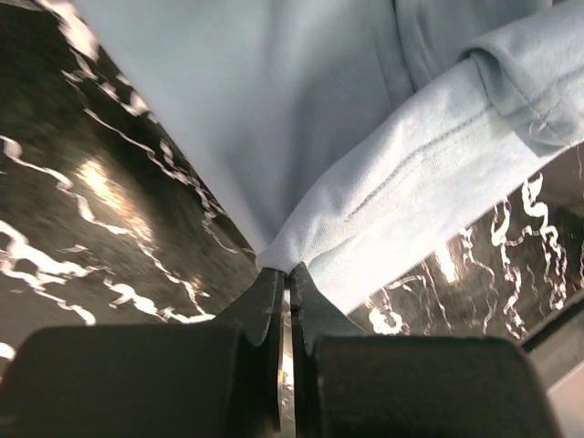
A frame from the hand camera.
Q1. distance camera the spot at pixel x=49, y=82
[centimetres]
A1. 15.1

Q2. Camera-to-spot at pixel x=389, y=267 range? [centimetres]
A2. 21.4

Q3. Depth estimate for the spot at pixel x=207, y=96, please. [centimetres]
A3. 17.3

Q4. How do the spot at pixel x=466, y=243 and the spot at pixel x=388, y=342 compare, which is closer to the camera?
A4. spot at pixel x=388, y=342

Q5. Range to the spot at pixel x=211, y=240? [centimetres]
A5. 21.1

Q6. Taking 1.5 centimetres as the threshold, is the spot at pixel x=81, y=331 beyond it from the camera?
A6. yes

